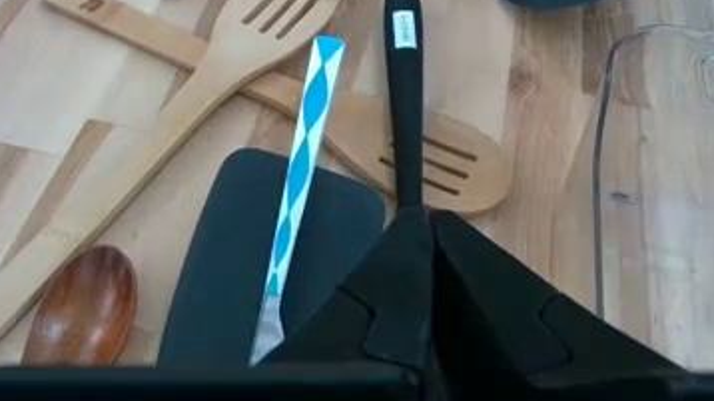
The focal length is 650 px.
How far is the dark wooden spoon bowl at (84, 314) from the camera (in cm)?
28.5
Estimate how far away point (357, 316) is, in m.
0.07
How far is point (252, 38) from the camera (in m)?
0.37
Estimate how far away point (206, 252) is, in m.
0.28
